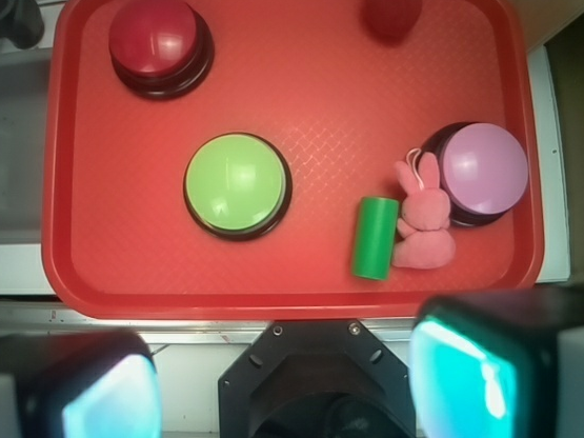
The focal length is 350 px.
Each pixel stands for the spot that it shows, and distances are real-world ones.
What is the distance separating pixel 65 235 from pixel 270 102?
204 mm

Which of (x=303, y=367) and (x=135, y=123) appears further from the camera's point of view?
(x=135, y=123)

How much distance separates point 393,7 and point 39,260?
358mm

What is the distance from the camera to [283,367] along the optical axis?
252 mm

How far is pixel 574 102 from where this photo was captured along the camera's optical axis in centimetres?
29.2

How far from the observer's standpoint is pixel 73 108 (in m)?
0.288

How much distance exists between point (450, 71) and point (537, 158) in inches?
4.13

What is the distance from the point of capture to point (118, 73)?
0.277m

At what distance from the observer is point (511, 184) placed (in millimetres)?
262

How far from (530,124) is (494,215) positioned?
9.3 centimetres

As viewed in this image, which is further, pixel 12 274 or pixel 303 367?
pixel 12 274

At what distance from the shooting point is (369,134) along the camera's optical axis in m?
0.294

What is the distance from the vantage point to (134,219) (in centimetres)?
28.4

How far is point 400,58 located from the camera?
300mm

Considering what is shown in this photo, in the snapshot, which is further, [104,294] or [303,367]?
[104,294]

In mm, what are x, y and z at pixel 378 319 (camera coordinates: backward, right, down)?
(-279, 70, 81)

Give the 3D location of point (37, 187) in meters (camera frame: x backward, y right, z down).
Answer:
(-0.286, -0.219, -0.027)

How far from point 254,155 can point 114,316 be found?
0.168m

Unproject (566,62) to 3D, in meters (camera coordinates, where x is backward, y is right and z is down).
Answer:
(-0.294, 0.249, -0.142)

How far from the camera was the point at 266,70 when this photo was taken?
0.296 m

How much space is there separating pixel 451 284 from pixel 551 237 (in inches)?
4.19
